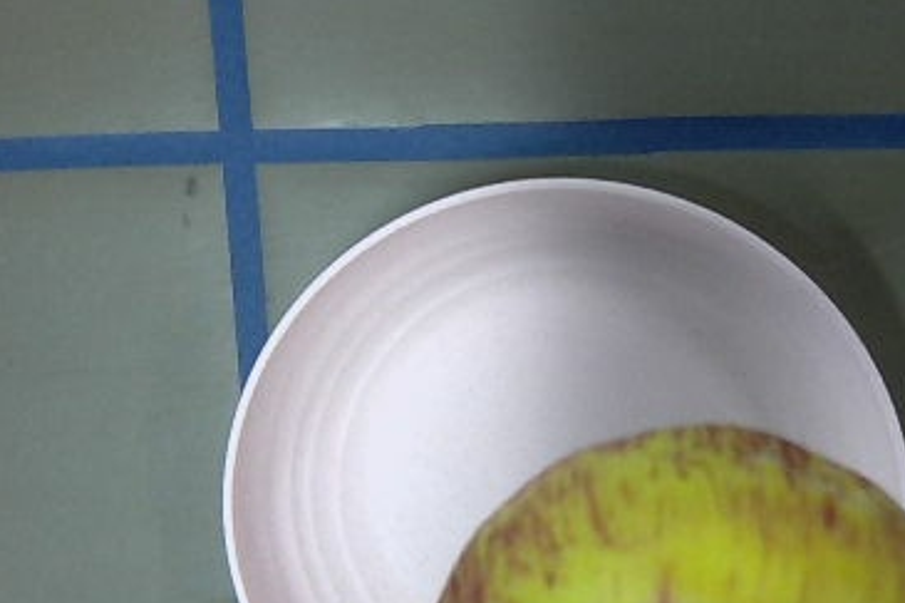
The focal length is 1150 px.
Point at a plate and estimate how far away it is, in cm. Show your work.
Location: (526, 323)
Opposite edges: (230, 554), (817, 288)
Size in the image = sqrt((817 - 230)^2 + (554 - 288)^2) = 644 px
True size: about 18.8 cm
Depth = focal length * true size / size in the image = 1150 * 18.8 / 644 = 33.6 cm
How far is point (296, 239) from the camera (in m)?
0.349
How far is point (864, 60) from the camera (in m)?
0.332
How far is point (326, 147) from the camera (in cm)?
34.3
